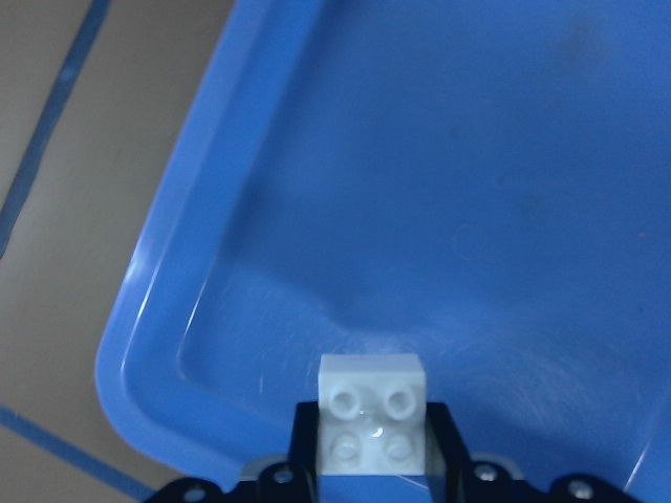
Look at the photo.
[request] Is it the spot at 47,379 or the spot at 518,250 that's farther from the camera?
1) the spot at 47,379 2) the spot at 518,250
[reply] 1
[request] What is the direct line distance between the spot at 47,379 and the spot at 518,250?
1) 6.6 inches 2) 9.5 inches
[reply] 2
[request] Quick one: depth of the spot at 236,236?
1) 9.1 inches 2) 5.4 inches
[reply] 1
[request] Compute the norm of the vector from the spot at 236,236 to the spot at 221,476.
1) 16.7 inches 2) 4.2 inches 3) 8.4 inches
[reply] 2
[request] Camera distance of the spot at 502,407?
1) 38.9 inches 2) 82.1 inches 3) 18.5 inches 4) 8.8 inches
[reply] 4
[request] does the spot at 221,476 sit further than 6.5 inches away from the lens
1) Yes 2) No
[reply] 1
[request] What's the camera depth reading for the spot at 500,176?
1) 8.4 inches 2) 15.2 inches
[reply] 1
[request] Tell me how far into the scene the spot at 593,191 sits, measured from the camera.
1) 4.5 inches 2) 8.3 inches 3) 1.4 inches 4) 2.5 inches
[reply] 2
